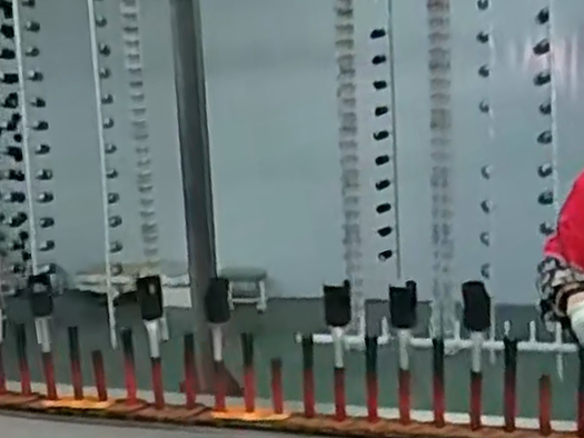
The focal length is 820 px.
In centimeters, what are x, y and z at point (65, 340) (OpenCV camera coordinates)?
(-40.6, 21.8, 144.5)

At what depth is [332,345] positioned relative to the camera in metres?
1.31

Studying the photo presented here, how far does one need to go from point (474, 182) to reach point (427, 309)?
46.5 centimetres

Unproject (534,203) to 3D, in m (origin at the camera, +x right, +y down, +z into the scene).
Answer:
(0.762, -0.047, 2.634)

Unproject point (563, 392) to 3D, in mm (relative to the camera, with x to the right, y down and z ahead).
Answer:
(402, 259, 1237)

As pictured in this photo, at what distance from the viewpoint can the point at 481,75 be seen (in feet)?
8.71

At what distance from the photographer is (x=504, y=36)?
8.578 ft

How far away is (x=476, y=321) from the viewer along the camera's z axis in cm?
127.4

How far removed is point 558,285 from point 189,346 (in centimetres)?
80.7

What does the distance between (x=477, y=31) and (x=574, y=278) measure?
1.16 m

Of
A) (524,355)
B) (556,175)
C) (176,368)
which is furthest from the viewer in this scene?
(556,175)

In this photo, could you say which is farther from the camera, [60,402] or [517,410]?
[60,402]

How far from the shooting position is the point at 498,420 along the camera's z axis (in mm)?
1264

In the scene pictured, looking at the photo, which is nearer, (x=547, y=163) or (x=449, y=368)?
(x=449, y=368)

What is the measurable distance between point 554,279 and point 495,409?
22.60 inches

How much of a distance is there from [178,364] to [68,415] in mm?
229

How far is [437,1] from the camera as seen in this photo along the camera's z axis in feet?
8.78

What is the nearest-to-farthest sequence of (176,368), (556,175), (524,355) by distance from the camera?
(524,355) → (176,368) → (556,175)

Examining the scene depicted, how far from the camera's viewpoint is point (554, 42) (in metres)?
2.52

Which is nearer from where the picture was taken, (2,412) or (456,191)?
(2,412)

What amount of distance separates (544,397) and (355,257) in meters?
1.61

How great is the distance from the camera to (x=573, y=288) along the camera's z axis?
1.68 metres

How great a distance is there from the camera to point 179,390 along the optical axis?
139.3 cm
